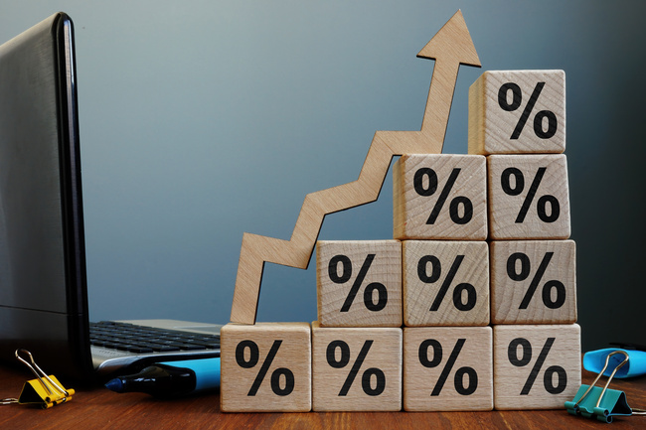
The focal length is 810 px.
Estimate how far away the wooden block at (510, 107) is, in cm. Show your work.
Opposite edges: (468, 112), (565, 112)
True size ≈ 5.3 cm
Apparent size = 565 - 468 = 97 px
Distance = focal length * true size / apparent size = 810 * 5.3 / 97 = 44.3 cm
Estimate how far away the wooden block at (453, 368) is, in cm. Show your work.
Opposite edges: (402, 370), (493, 369)
True size ≈ 4.8 cm
Apparent size = sqrt((493 - 402)^2 + (370 - 369)^2) = 91 px
Distance = focal length * true size / apparent size = 810 * 4.8 / 91 = 42.7 cm
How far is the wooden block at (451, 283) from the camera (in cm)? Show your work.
Opposite edges: (402, 283), (489, 283)
True size ≈ 4.7 cm
Apparent size = 489 - 402 = 87 px
Distance = focal length * true size / apparent size = 810 * 4.7 / 87 = 43.8 cm
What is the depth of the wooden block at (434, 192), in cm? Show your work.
Opposite edges: (392, 197), (487, 197)
True size ≈ 5.1 cm
Apparent size = 487 - 392 = 95 px
Distance = focal length * true size / apparent size = 810 * 5.1 / 95 = 43.5 cm
